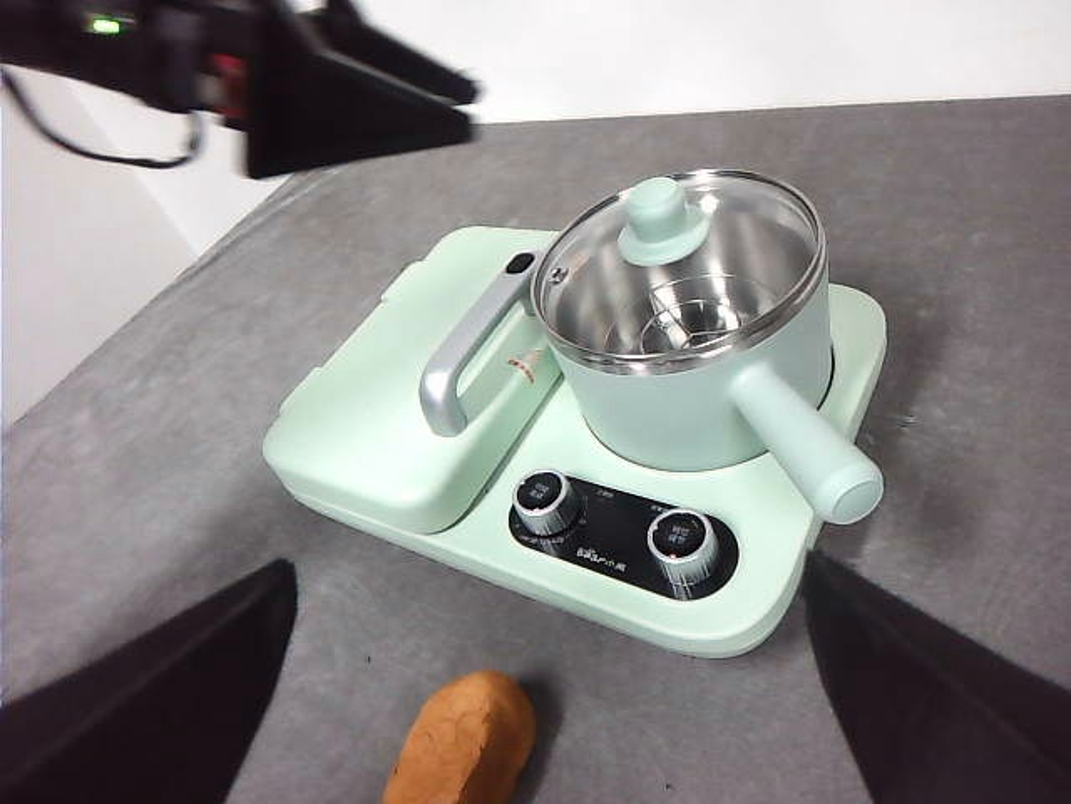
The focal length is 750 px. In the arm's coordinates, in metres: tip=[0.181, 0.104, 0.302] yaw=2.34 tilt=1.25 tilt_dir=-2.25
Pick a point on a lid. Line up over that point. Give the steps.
Lid: at (690, 267)
Spot straight below the gripper: below the image
Gap right in the image ≈ 0.034 m
Gap up in the image ≈ 0.283 m
Image right, in the arm's axes = (cos(yaw), sin(yaw)) = (cos(2.34), sin(2.34)) = (-0.696, 0.718)
Image up, in the arm's axes = (-sin(yaw), cos(yaw)) = (-0.718, -0.696)
Move = gap right × image right + gap up × image up = 0.034 × (-0.696, 0.718) + 0.283 × (-0.718, -0.696) = (-0.227, -0.173) m
New position = tip + move = (0.181, 0.104) + (-0.227, -0.173) = (-0.046, -0.069) m
Distance to move = √((-0.227)² + (-0.173)²) = 0.285 m
Lined up to begin with (within 0.02 m)? 0.285 ≥ 0.02, so no
